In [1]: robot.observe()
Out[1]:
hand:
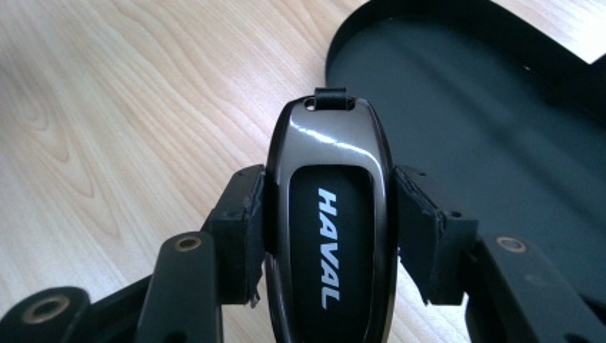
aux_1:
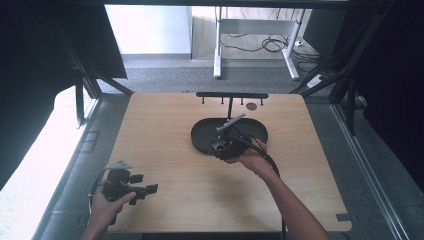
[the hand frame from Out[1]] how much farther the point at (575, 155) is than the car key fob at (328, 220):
5.3 in
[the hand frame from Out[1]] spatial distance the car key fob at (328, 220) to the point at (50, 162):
10.2 in
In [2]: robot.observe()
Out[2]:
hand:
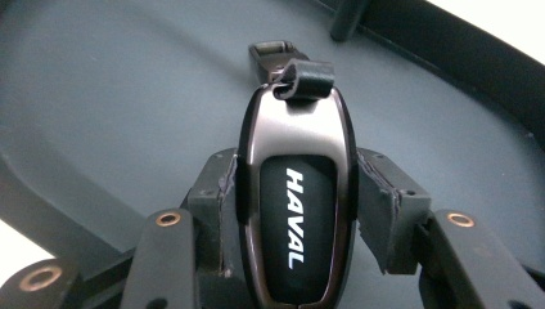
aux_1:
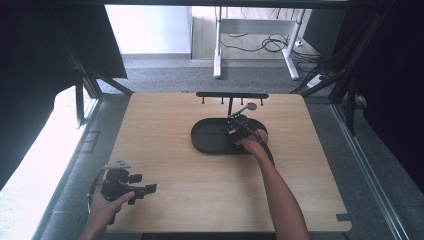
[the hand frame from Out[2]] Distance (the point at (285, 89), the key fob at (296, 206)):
1.4 in
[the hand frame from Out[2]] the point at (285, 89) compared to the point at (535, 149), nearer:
the point at (285, 89)
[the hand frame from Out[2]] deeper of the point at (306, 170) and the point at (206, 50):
the point at (206, 50)
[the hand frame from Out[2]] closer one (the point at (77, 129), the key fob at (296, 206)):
the key fob at (296, 206)
